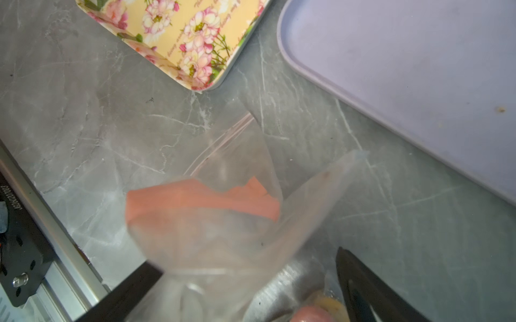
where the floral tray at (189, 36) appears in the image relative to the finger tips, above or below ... Above.
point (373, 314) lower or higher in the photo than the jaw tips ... Lower.
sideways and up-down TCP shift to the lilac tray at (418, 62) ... Right 108 mm, then up 87 mm.
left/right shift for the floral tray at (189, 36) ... Left 61 mm.
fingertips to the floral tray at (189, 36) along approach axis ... 134 mm.
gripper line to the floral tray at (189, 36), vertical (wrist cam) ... Up 107 mm.
